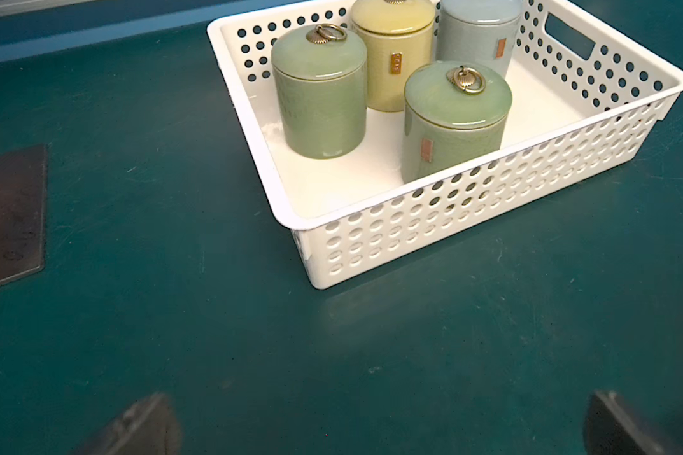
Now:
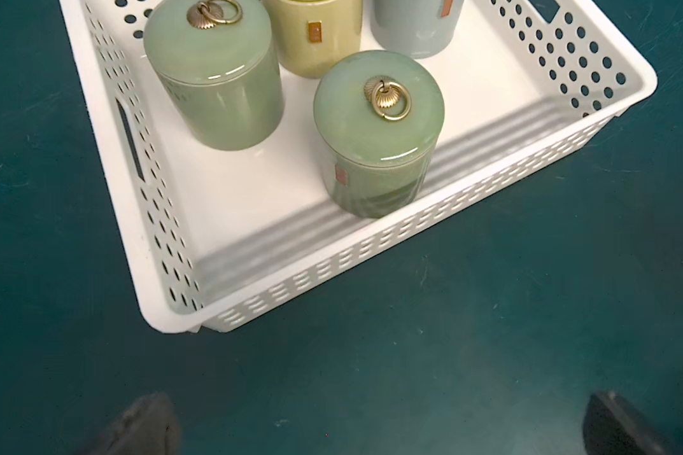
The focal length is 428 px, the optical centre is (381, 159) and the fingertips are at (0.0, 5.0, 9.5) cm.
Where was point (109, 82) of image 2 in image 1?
[244, 86]
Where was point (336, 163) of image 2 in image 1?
[422, 138]
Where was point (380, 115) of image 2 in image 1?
[461, 89]
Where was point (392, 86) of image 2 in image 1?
[469, 71]
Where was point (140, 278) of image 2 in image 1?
[270, 184]
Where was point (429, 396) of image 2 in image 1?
[517, 353]
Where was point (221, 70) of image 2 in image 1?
[329, 72]
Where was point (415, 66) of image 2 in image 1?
[485, 67]
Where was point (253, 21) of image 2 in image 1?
[353, 41]
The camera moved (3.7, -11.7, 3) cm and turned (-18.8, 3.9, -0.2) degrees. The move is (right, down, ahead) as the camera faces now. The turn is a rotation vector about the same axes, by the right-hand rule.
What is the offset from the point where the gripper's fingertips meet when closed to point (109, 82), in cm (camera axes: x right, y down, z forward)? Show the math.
In image 1: (244, 86)
Lens distortion: small
With the camera's turn undone = (244, 86) rotated by (18.8, -3.9, 0.2) degrees = (192, -78)
Disparity in y = -78 - 82 = -160 px
Pixels from centre = -78 - 159 = -237 px
Depth = (focal length * move down - pixels from centre * move ahead) / disparity = (428 * (-11.7) - (-237) * 3) / (-160) = (-5007.6 - (-711)) / (-160) = -4296.6 / (-160) = 26.9 cm
Right of the camera ≈ -17.1 cm
Down from the camera ≈ -4.6 cm
Offset = (right, down, depth) - fingertips = (-17.1, -4.6, 26.9) - (0.0, 5.0, 9.5) = (-17.1, -9.6, 17.4) cm
Between the fingers? no
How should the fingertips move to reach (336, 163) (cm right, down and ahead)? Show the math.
In image 1: (422, 138)
Lens distortion: small
With the camera's turn undone = (422, 138) rotated by (18.8, -3.9, 0.2) degrees = (395, -10)
Disparity in y = -10 - 163 = -173 px
Pixels from centre = -10 - 159 = -169 px
Depth = (focal length * move down - pixels from centre * move ahead) / disparity = (428 * (-11.7) - (-169) * 3) / (-173) = (-5007.6 - (-507)) / (-173) = -4500.6 / (-173) = 26.0 cm
Right of the camera = (x - centre x) * depth / focal length = (336 - 381) * 26.0 / 428 = -2.7 cm
Down from the camera = (y - centre y) * depth / focal length = (163 - 159) * 26.0 / 428 = 0.2 cm
Offset = (right, down, depth) - fingertips = (-2.7, 0.2, 26.0) - (0.0, 5.0, 9.5) = (-2.7, -4.8, 16.5) cm
Between the fingers? no
